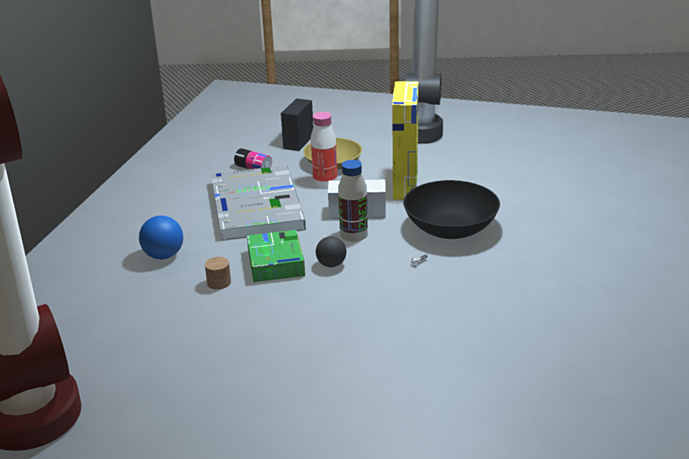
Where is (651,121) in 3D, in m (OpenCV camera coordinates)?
(0.588, -0.207, 1.828)

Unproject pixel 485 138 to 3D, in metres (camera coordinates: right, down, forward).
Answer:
(0.264, -0.170, 1.786)

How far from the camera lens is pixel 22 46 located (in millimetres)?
1635

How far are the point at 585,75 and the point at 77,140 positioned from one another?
116.43 inches

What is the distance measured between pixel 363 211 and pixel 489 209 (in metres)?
0.204

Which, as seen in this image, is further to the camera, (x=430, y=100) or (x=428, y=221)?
(x=430, y=100)

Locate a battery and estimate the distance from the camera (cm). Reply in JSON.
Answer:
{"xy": [252, 159], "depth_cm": 168.0}

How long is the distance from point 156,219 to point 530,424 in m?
0.635

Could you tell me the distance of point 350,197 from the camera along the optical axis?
1.441 m

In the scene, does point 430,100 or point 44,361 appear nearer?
point 44,361

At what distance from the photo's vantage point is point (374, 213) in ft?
5.041

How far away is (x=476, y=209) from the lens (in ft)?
5.004

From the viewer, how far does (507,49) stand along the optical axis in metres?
4.492

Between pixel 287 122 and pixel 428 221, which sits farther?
pixel 287 122

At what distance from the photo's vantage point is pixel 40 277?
142.1 cm

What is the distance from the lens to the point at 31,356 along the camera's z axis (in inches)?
41.98

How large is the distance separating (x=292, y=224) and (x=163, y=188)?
0.915 feet

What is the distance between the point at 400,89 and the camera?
155.7 cm
